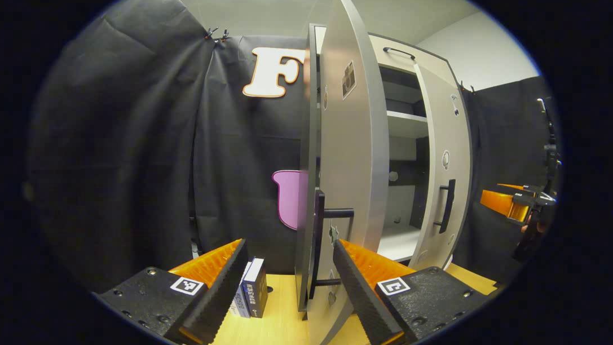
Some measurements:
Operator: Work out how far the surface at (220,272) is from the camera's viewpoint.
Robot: Approximately 82 millimetres.
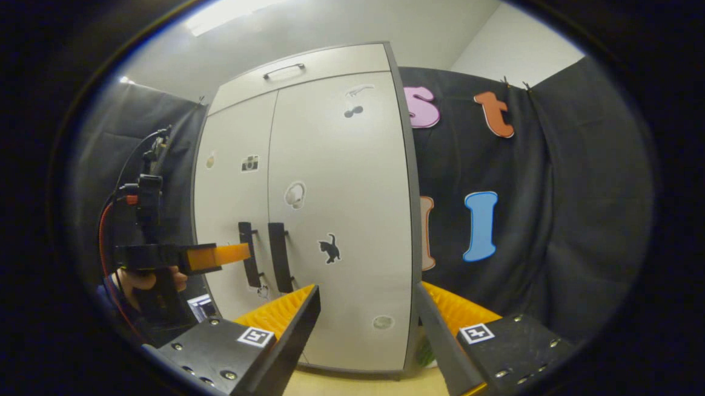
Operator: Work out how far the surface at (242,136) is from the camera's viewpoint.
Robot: Approximately 376 millimetres.
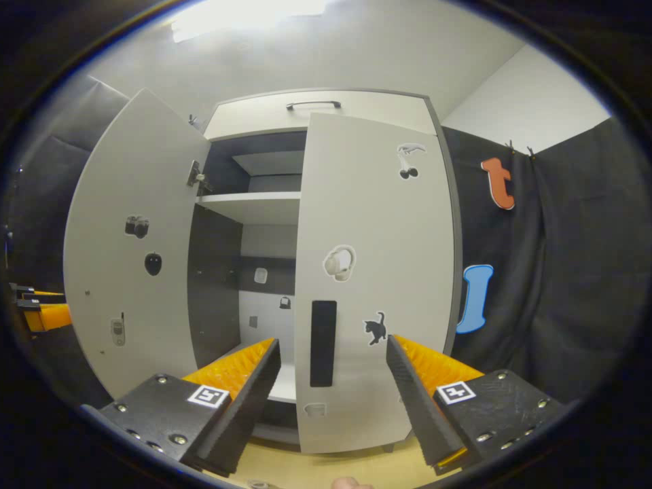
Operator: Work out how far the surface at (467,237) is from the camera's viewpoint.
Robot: Approximately 702 millimetres.
